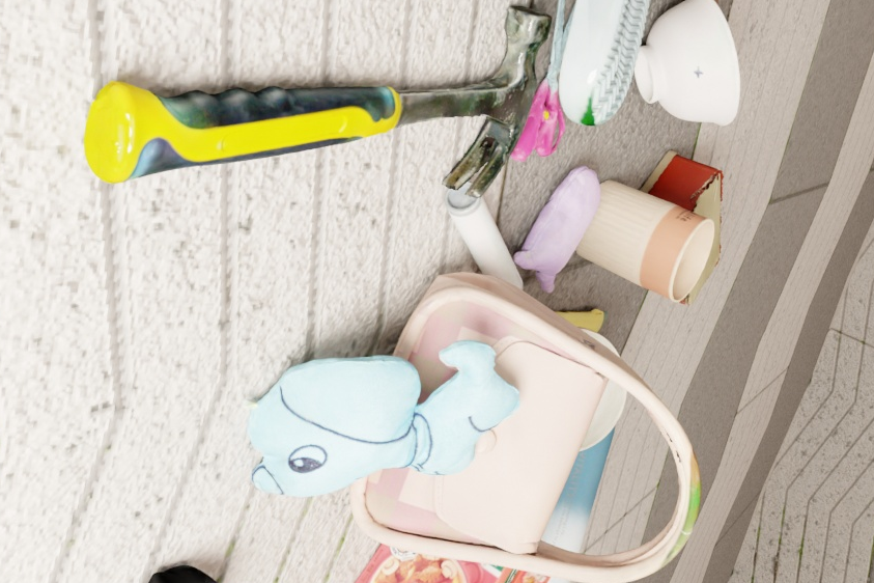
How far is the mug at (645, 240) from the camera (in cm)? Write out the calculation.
Endpoints: (591, 219), (705, 267)
True size ≈ 11.5 cm
Apparent size = √((705 − 591)² + (267 − 219)²) = 124 px
Focal length ≈ 950 px
Distance = focal length × true size / apparent size = 950 × 11.5 / 124 = 88.1 cm
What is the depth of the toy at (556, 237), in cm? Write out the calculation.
Endpoints: (592, 169), (533, 272)
True size ≈ 9.9 cm
Apparent size = √((592 − 533)² + (272 − 169)²) = 119 px
Distance = focal length × true size / apparent size = 950 × 9.9 / 119 = 79.0 cm
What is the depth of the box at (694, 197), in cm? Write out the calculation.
Endpoints: (667, 152), (710, 275)
True size ≈ 14.1 cm
Apparent size = √((710 − 667)² + (275 − 152)²) = 130 px
Distance = focal length × true size / apparent size = 950 × 14.1 / 130 = 103.0 cm
